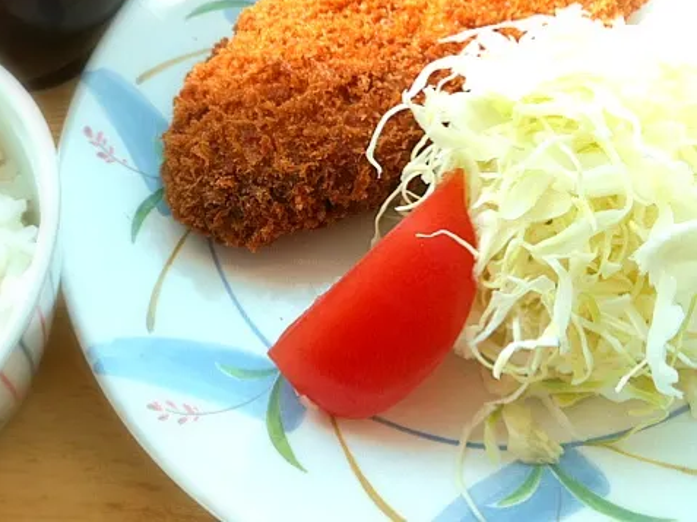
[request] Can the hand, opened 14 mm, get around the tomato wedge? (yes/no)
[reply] no
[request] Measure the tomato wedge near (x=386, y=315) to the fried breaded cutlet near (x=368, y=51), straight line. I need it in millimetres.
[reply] roughly 76 mm
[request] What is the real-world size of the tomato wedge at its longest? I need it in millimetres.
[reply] roughly 63 mm
